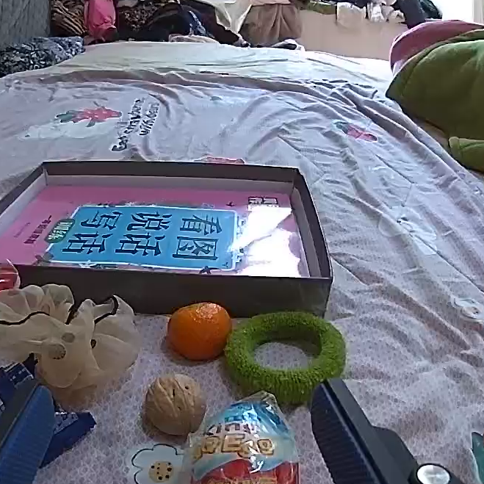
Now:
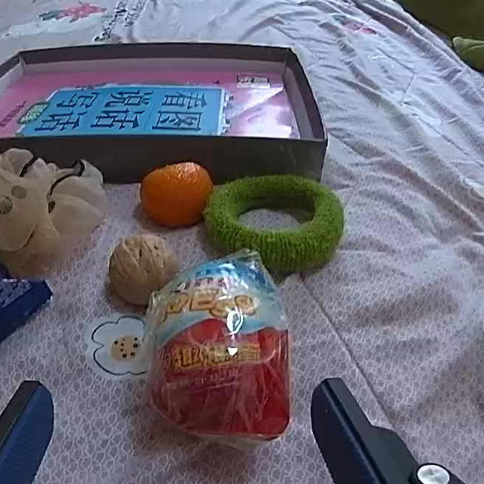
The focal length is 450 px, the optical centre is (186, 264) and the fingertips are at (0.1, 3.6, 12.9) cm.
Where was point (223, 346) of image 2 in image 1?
[249, 480]
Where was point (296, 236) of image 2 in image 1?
[305, 373]
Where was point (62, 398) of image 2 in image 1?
out of view
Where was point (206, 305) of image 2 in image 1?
[235, 448]
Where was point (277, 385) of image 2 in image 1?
out of view
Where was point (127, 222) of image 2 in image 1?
[157, 355]
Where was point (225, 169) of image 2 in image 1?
[240, 301]
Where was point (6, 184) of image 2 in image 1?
[56, 330]
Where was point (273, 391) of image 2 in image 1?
out of view
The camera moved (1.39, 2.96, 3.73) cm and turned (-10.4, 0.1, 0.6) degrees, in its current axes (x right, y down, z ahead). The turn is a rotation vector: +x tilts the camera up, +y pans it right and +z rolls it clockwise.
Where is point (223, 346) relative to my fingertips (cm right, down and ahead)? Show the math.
Match in image 1: (249, 480)
Lens distortion: too large to triangulate
Estimated depth ~ 14.0 cm
Right of the camera = (x - centre x) * depth / focal length = (223 - 186) * 14.0 / 450 = 1.2 cm
Down from the camera = (y - centre y) * depth / focal length = (346 - 264) * 14.0 / 450 = 2.6 cm
Offset = (right, down, depth) - fingertips = (1.2, 2.6, 14.0) - (0.1, 3.6, 12.9) = (1.1, -1.0, 1.1) cm
Would closing now pinch that exact spot? maybe
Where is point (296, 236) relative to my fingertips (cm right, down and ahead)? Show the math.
Match in image 1: (305, 373)
Lens distortion: too large to triangulate
Estimated depth ~ 21.4 cm
Right of the camera ~ 5.4 cm
Down from the camera ~ -1.4 cm
Offset = (right, down, depth) - fingertips = (5.4, -1.4, 21.4) - (0.1, 3.6, 12.9) = (5.3, -5.0, 8.5) cm
Would closing now pinch that exact spot? no
